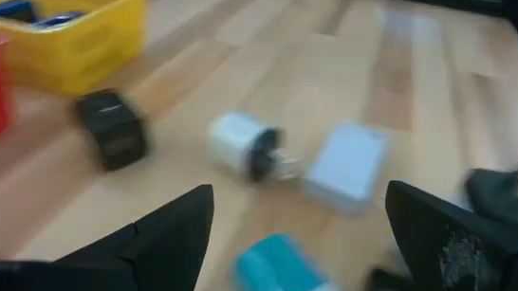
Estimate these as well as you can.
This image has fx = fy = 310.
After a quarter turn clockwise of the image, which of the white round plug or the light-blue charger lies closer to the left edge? the light-blue charger
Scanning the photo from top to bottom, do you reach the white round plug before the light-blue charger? yes
